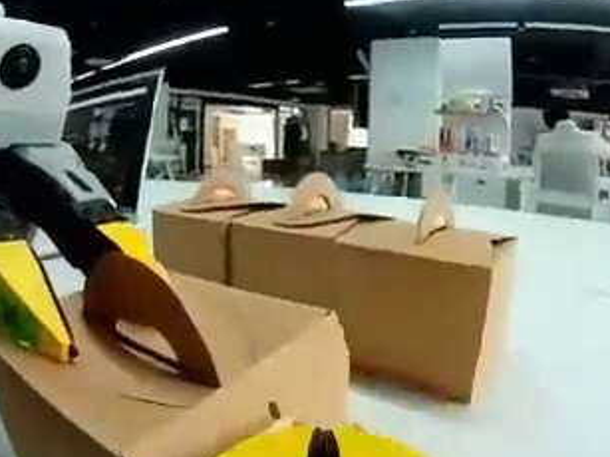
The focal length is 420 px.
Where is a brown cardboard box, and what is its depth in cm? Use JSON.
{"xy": [420, 306], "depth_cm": 22.2}
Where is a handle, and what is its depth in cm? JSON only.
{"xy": [124, 289], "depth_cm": 12.7}
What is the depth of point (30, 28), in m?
0.145
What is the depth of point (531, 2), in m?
3.412
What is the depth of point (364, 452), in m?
0.093
